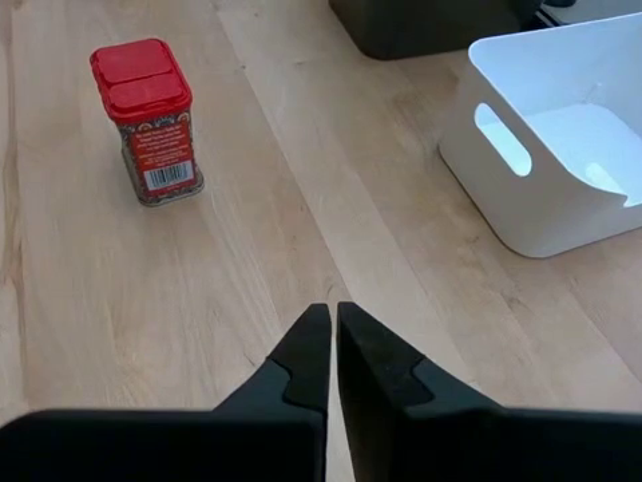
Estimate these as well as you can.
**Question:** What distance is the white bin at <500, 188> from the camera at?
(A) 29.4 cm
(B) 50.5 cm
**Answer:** (A)

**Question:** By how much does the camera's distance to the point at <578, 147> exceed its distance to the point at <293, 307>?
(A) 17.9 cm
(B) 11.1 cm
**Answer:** (B)

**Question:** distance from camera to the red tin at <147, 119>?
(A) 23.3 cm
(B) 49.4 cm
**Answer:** (A)

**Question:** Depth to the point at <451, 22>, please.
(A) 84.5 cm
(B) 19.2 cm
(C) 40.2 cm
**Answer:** (C)

